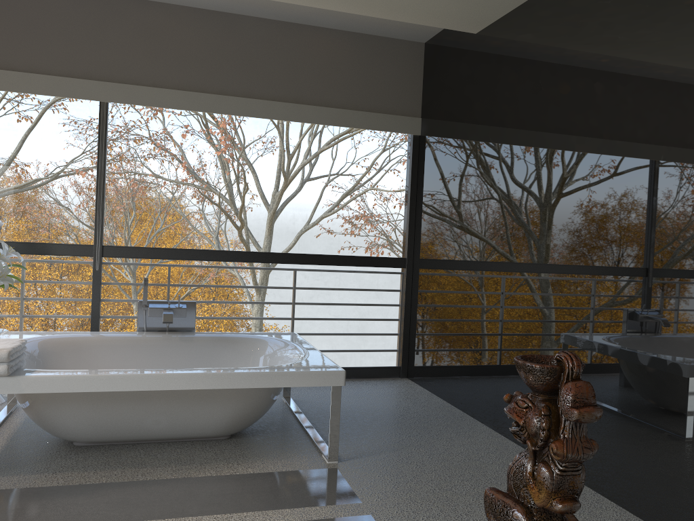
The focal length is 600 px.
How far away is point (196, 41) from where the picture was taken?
4784 mm

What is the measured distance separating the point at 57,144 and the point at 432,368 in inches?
179

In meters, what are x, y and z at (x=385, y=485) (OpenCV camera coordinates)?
(0.19, 1.15, 2.99)

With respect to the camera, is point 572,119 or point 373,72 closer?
point 572,119

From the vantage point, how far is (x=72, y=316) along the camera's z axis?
7.48 meters

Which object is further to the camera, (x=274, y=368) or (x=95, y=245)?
(x=95, y=245)

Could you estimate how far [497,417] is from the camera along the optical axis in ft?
13.0

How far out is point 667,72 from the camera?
2705 mm

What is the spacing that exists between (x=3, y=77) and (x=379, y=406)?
3.65 metres

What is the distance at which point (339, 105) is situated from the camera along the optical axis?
514 cm

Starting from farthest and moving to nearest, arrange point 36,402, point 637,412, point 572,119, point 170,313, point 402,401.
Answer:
point 402,401 > point 170,313 > point 572,119 > point 36,402 > point 637,412

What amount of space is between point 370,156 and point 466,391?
156 inches

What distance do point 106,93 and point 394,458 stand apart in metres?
3.40

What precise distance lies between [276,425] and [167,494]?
1.17m

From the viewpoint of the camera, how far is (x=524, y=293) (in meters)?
3.71

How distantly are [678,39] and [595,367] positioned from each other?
5.24 feet

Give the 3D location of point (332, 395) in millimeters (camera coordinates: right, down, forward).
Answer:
(-79, 762, 3241)

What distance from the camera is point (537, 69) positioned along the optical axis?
3678 mm

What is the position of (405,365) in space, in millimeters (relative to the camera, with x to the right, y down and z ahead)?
(527, 996, 5407)

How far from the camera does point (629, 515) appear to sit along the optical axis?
278cm

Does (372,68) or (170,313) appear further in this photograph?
(372,68)

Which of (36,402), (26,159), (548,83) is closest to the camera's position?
(36,402)

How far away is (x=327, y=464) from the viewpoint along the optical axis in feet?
10.6
